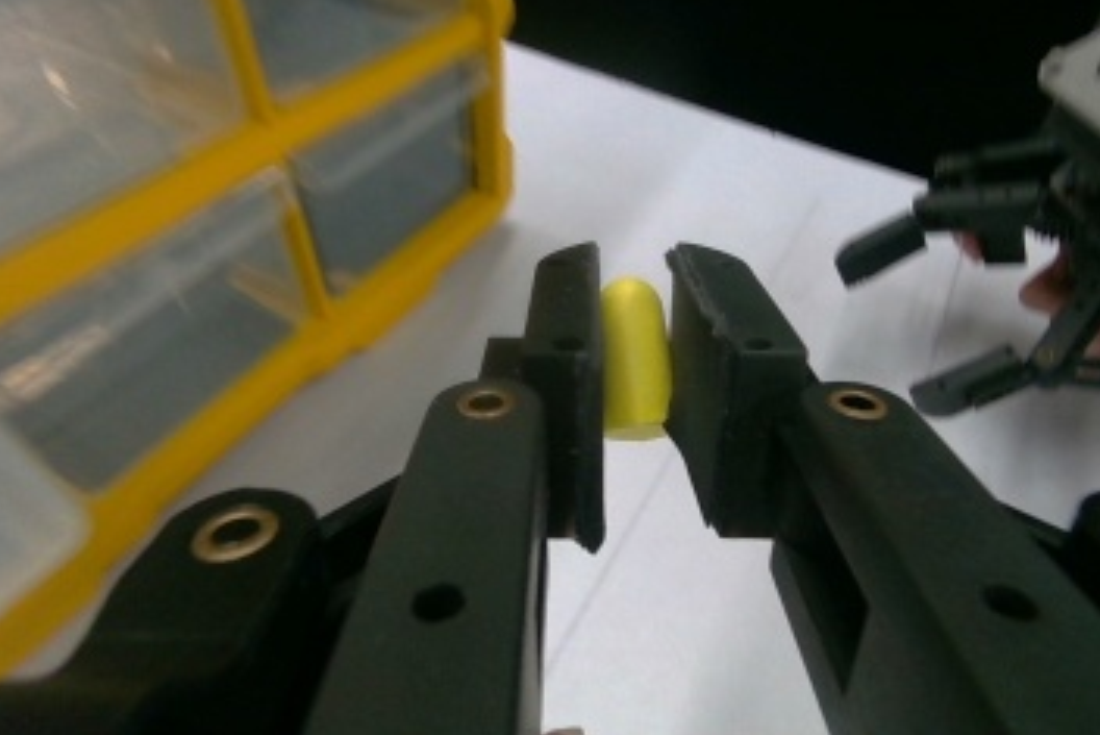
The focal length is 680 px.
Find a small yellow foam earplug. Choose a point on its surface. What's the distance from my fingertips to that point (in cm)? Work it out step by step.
Where the fingertips would meet: pixel (617, 333), depth ≈ 10.8 cm
Small yellow foam earplug: pixel (629, 304), depth ≈ 9.9 cm
Ahead = object depth − fingertip depth = 9.9 − 10.8 = -0.9 cm
Right of the fingertips ≈ 0.1 cm
Down from the fingertips ≈ -0.4 cm
Distance = √(ahead² + right² + down²) = √((-0.9)² + 0.1² + (-0.4)²) = 1.0 cm
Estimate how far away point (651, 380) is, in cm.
9.8
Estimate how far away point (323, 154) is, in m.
0.257
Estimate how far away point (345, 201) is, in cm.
28.6
